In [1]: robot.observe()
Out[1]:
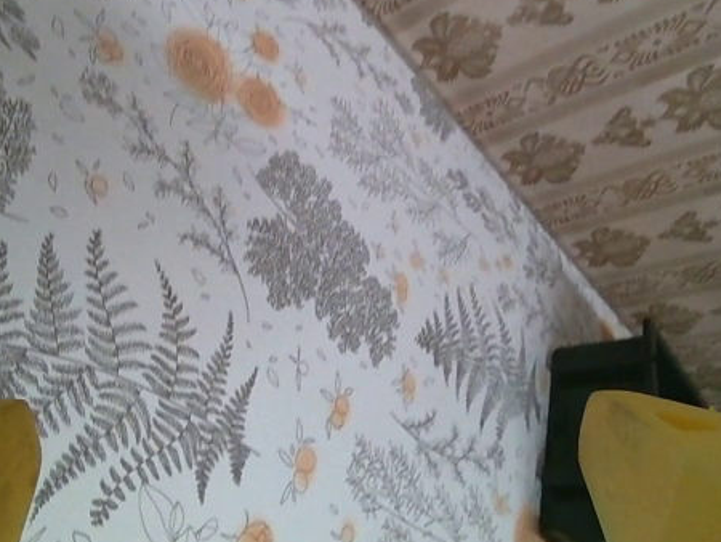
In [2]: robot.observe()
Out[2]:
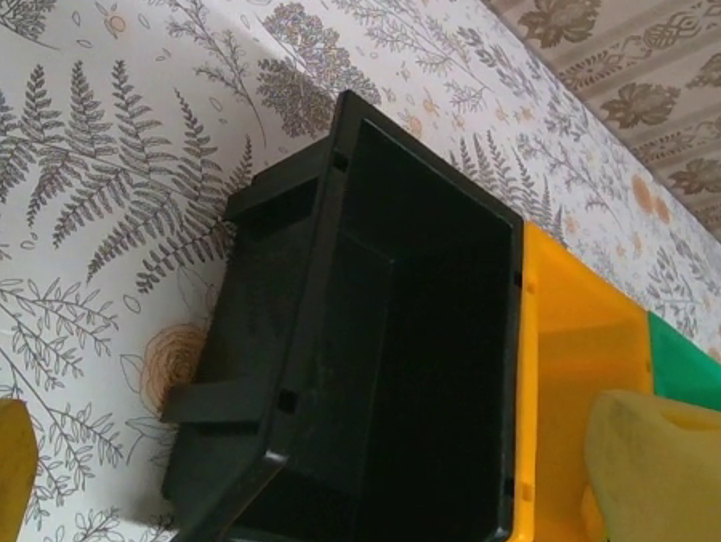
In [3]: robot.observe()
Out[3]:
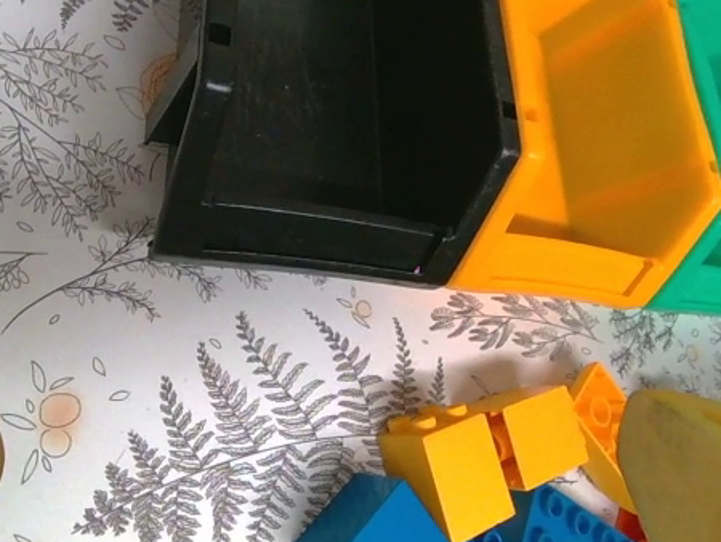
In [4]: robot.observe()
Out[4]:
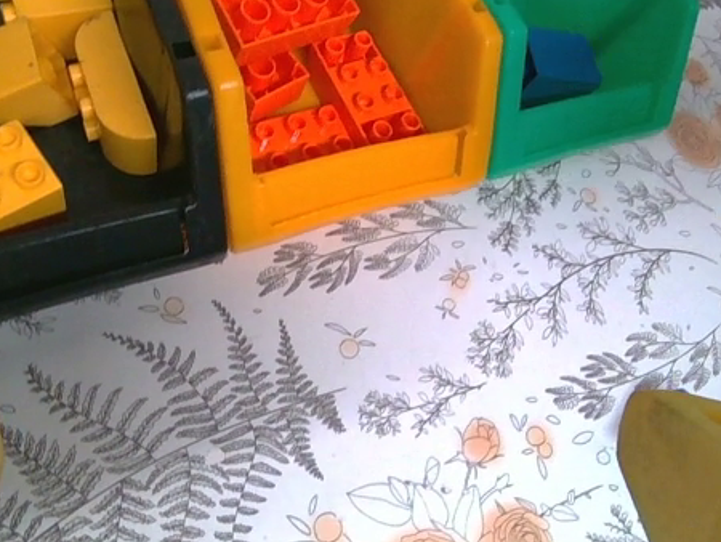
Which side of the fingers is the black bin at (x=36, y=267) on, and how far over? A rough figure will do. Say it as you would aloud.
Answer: left by nine centimetres
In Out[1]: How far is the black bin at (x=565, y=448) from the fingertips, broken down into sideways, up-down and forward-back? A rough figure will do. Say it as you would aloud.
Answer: right by nineteen centimetres, down by twenty-eight centimetres and forward by twenty-five centimetres
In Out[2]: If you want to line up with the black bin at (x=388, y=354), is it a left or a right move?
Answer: right
